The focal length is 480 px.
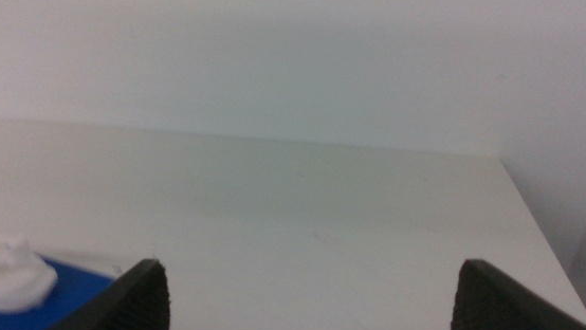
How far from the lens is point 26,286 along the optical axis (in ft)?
1.214

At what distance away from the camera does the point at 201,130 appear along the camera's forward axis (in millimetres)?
667

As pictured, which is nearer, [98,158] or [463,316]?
[463,316]

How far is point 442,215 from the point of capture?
0.508 m

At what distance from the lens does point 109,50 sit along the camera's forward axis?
62.5cm

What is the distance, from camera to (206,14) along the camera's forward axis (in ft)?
1.933

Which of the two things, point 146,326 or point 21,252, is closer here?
point 146,326

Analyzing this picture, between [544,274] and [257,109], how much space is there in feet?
1.274

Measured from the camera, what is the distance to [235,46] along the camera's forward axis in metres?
0.606

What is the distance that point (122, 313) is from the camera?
0.087 meters

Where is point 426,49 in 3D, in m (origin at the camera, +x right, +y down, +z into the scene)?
(0.164, -0.142, 0.589)

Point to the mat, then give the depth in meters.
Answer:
[15,316], 0.356 meters

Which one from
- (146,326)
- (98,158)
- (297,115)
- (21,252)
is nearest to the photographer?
(146,326)

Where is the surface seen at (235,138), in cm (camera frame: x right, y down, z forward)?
(-7.8, -3.7, 64.6)

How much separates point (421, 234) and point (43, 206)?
1.227ft

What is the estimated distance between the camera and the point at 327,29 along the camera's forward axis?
0.587 meters

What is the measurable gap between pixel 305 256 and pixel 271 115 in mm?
267

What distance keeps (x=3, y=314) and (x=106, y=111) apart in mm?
365
